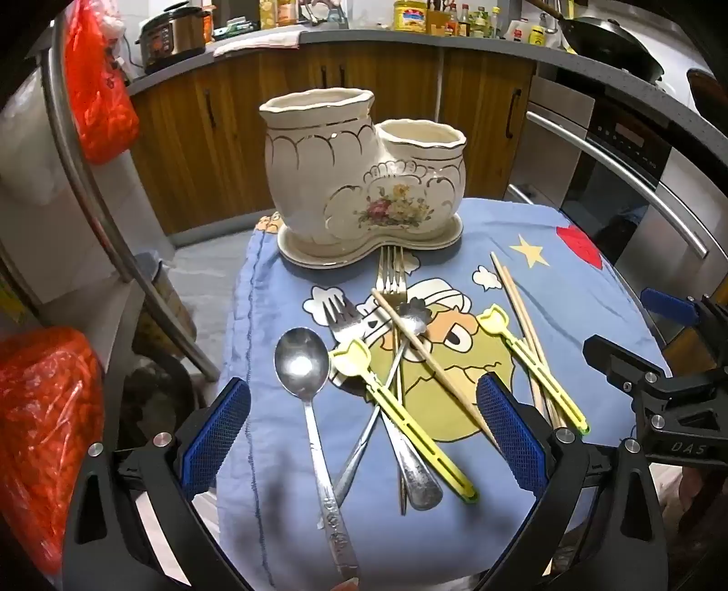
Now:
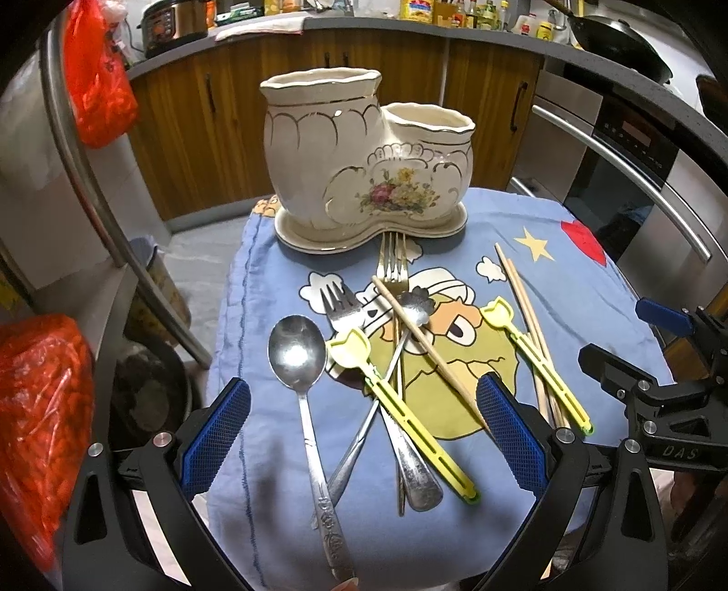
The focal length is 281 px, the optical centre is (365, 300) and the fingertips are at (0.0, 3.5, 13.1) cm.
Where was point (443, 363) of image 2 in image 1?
[441, 370]
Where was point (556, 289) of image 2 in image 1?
[551, 294]
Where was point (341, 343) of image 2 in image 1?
[343, 353]
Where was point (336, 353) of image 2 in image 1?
[338, 363]
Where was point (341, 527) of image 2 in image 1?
[345, 526]
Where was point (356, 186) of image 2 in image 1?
[354, 203]
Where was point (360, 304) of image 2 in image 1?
[360, 316]
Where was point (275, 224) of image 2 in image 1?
[278, 241]
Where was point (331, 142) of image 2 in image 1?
[328, 162]
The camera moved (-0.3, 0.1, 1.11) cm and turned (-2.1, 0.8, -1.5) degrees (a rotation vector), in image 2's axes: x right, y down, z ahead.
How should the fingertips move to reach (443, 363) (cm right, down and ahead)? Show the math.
In image 1: (441, 370)
Lens distortion: small
With the camera's turn undone = (441, 370) rotated by (2.1, -0.8, 1.5) degrees = (434, 361)
Disparity in x = 434 - 443 = -9 px, too small to triangulate
Estimated depth ~ 17.8 cm
Right of the camera ~ 5.2 cm
Down from the camera ~ 4.2 cm
Offset = (right, down, depth) - fingertips = (5.2, 4.2, 17.8) - (0.0, 3.5, 13.1) = (5.2, 0.7, 4.7) cm
If I closed now, would that point be between the fingertips? no
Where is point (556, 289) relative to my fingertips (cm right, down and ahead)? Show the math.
In image 1: (551, 294)
Lens distortion: too large to triangulate
Estimated depth ~ 23.5 cm
Right of the camera ~ 19.3 cm
Down from the camera ~ -1.1 cm
Offset = (right, down, depth) - fingertips = (19.3, -1.1, 23.5) - (0.0, 3.5, 13.1) = (19.3, -4.6, 10.4) cm
If I closed now, would that point be between the fingertips? no
